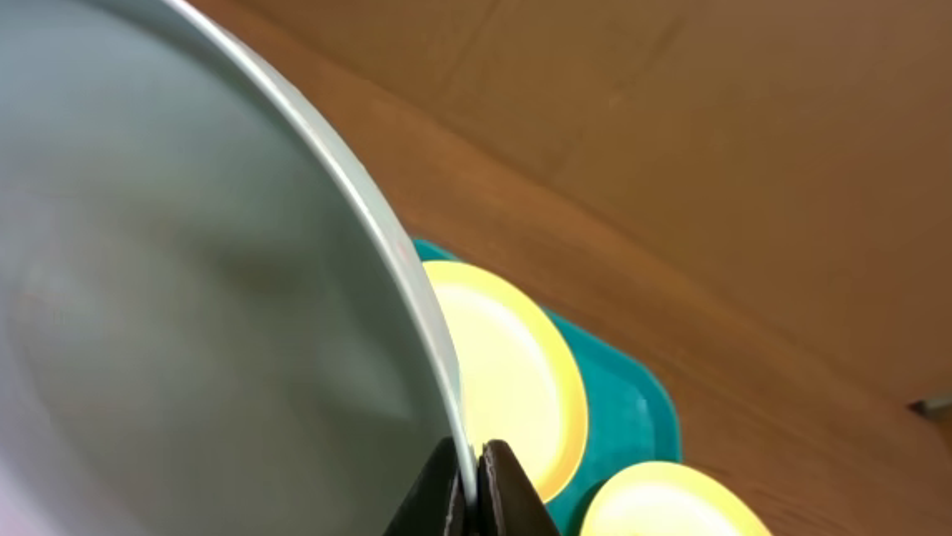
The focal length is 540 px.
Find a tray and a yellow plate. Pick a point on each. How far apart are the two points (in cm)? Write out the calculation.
Tray: at (633, 431), depth ≈ 44.8 cm
Yellow plate: at (521, 383), depth ≈ 41.6 cm
Gap across the image ≈ 10.7 cm
Depth gap = 44.8 - 41.6 = 3.2 cm
Straight-line distance = √(gap across the image² + depth gap²) = √(10.7² + 3.2²) = 11.2 cm
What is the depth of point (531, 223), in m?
0.546
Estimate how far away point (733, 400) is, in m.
0.551
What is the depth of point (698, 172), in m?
0.564
